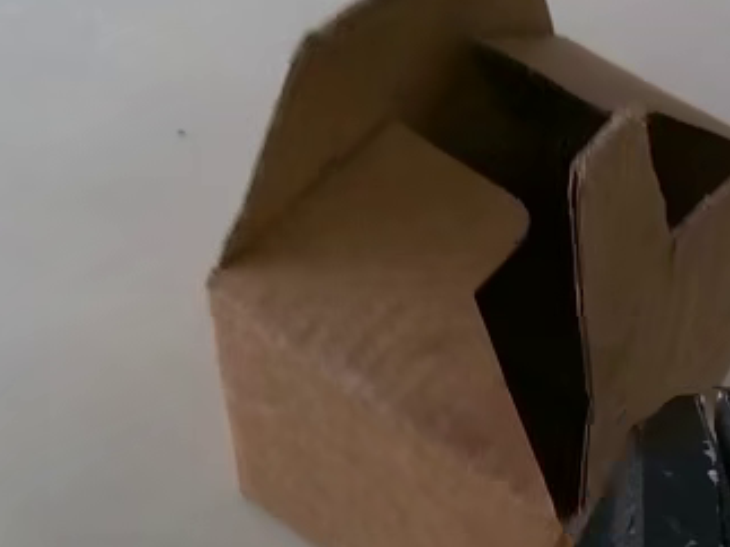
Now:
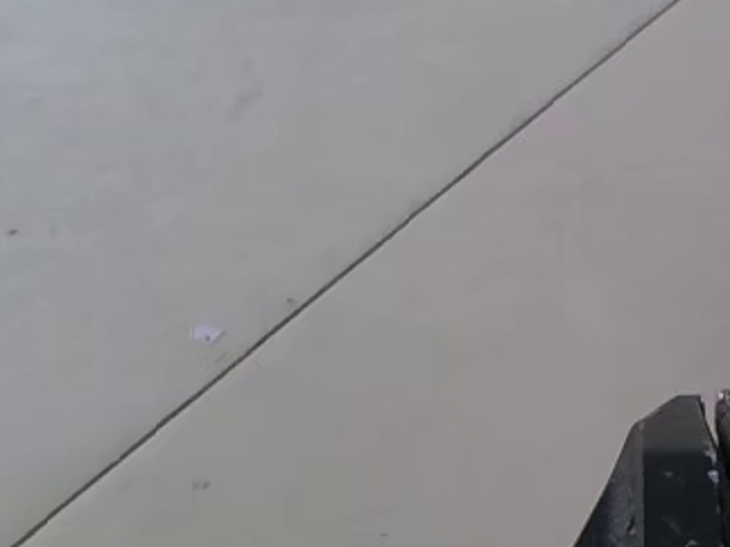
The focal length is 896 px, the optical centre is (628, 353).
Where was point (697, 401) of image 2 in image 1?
on the gripper
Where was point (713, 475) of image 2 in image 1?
on the gripper
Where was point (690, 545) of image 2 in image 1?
on the gripper
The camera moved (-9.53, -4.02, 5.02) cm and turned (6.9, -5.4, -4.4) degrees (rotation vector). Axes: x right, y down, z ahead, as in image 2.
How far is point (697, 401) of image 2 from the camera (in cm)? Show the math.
In image 1: it moves with the camera, so can't triangulate
Estimated depth: about 9.0 cm
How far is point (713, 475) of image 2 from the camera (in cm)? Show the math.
In image 1: it moves with the camera, so can't triangulate
Estimated depth: about 7.4 cm
